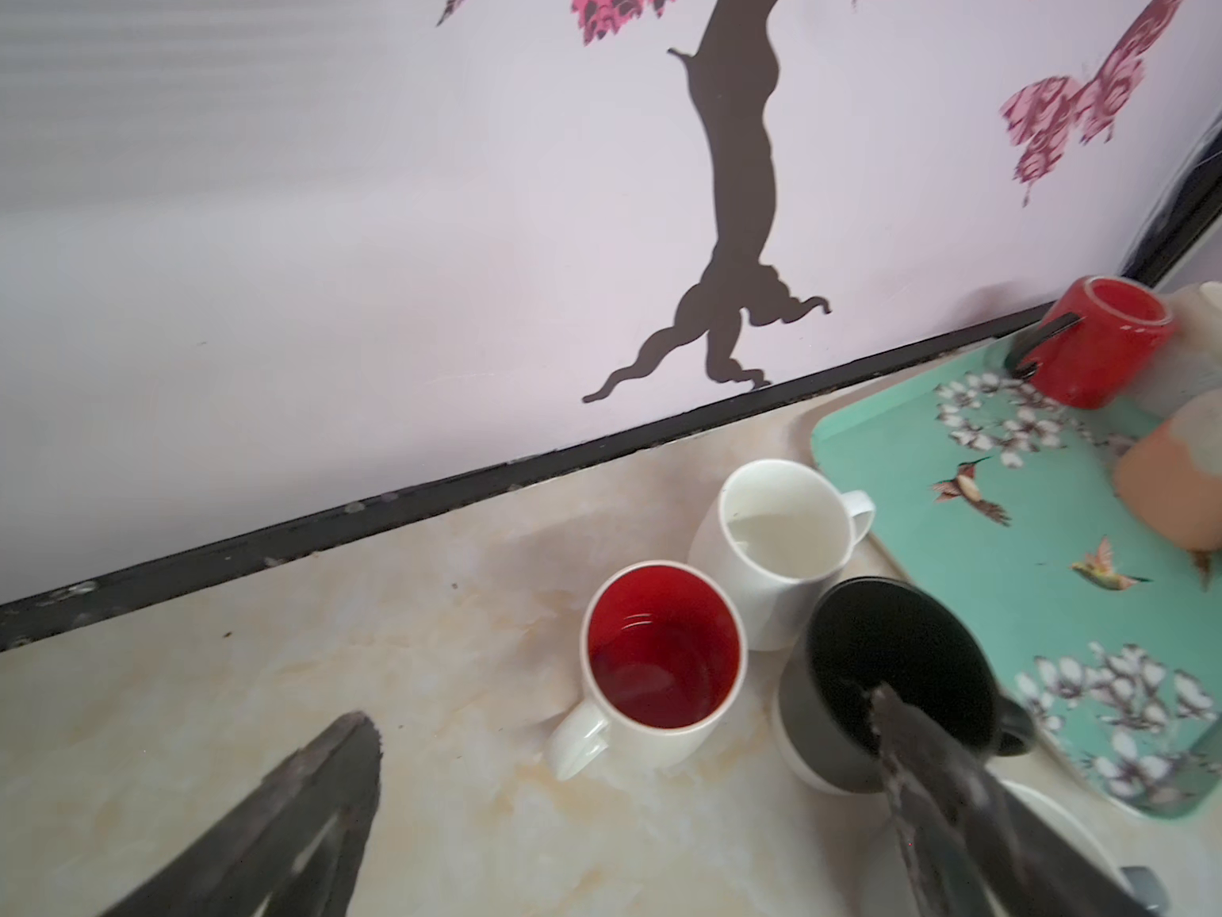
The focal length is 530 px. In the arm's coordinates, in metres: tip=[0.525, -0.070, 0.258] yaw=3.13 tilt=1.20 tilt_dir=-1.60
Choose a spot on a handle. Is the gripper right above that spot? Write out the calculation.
Handle: at (576, 744)
Where the gripper would land: (603, 885)
Gap right in the picture: about -0.015 m
Gap up in the picture: about 0.049 m
Picture right, in the arm's axes = (cos(yaw), sin(yaw)) = (cos(3.13), sin(3.13)) = (-1.000, 0.012)
Picture up, in the arm's axes = (-sin(yaw), cos(yaw)) = (-0.012, -1.000)
Move = gap right * picture right + gap up * picture up = -0.015 * (-1.000, 0.012) + 0.049 * (-0.012, -1.000) = (0.014, -0.049) m
Goal = tip + move = (0.525, -0.070) + (0.014, -0.049) = (0.539, -0.119) m
Length of the move = sqrt(0.014^2 + (-0.049)^2) = 0.051 m
Lined up (within 0.02 m)? 0.051 >= 0.02, so no
